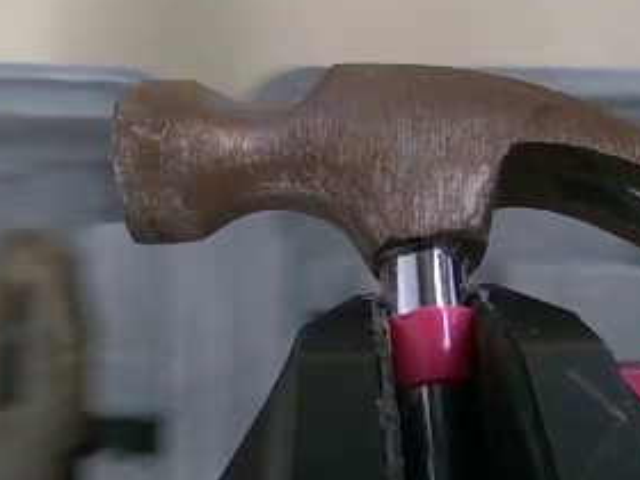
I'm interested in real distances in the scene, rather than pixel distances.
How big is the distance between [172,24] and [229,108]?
4.24 inches

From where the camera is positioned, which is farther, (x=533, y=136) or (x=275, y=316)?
(x=275, y=316)

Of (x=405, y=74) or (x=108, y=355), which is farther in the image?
(x=108, y=355)

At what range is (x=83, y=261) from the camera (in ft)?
0.555

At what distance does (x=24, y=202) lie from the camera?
0.183 metres

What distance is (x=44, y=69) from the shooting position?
189 millimetres

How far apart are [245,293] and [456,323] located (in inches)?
3.25

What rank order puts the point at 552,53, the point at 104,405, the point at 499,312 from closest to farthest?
the point at 499,312
the point at 104,405
the point at 552,53

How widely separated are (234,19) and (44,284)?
0.079 meters

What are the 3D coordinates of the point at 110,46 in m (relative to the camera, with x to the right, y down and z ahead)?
(-0.047, -0.043, 0.204)

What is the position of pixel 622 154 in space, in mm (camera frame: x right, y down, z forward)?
(35, -10, 103)

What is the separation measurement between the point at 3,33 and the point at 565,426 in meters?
0.173

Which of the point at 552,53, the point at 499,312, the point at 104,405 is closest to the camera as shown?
the point at 499,312

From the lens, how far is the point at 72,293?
166mm

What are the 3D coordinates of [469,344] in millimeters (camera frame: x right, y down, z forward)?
(15, 10, 90)

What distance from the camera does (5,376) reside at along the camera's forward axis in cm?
15.9

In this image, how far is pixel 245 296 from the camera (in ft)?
0.552

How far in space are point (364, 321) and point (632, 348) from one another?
0.337ft

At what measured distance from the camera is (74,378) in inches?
6.29

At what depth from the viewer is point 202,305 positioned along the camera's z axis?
167mm

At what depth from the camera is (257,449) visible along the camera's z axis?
0.238 ft
